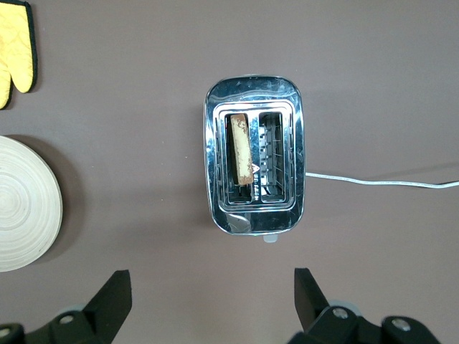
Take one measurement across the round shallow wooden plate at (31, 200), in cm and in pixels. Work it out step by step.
Actual size ≈ 24.6 cm
Edge pixels: (31, 150), (31, 262)
Size in the image = 262 − 150 = 112 px
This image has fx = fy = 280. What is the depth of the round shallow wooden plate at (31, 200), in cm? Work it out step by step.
Depth = focal length × actual size ÷ size in the image = 280 × 24.6 ÷ 112 = 61.5 cm
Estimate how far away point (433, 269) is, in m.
0.63
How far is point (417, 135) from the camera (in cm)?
59.2
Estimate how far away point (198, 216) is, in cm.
62.5
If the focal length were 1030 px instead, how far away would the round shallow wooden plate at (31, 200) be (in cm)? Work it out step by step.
Depth = focal length × actual size ÷ size in the image = 1030 × 24.6 ÷ 112 = 226.2 cm
